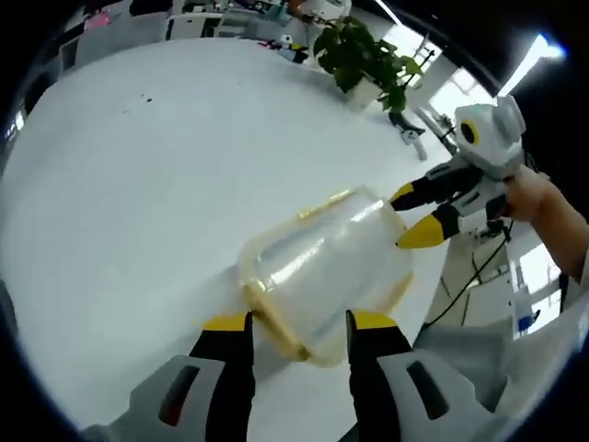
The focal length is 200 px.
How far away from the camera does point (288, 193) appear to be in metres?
0.253

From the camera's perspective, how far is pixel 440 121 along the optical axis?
9.475ft

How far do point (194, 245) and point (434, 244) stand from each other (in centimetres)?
23.4

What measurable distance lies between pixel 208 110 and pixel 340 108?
37.7cm

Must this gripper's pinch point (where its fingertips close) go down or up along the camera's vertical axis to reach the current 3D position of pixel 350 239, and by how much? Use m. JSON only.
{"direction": "up", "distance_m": 0.035}

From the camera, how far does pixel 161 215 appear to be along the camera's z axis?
168 mm

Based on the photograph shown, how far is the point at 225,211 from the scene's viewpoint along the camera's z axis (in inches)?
8.06

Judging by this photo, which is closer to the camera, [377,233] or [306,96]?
[377,233]

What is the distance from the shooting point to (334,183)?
304 mm

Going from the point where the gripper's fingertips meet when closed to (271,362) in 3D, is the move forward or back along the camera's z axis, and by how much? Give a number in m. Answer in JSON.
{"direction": "forward", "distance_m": 0.026}

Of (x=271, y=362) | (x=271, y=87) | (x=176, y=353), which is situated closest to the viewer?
(x=176, y=353)

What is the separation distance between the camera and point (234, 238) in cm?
19.5

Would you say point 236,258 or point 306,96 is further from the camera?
point 306,96

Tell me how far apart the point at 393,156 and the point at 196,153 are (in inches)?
19.21

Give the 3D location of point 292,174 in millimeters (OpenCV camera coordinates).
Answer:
(-10, -67, 273)

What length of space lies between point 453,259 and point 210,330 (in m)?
2.982

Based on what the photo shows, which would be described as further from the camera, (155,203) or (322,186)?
(322,186)

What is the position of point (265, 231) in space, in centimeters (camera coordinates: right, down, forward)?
(-3.8, 1.1, 21.4)

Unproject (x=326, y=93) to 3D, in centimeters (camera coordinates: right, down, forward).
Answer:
(8.4, -40.0, 51.1)

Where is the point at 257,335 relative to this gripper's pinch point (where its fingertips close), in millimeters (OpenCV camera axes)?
(-37, 57, 35)

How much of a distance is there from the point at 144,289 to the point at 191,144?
0.193m

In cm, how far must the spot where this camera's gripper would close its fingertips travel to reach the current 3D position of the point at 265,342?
7.8

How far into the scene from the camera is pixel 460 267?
2.095 m

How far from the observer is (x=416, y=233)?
16.1 cm

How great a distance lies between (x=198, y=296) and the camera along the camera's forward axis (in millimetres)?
153

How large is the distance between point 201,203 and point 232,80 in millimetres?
342

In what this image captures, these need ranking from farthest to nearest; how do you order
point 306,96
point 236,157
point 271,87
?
point 306,96 > point 271,87 > point 236,157
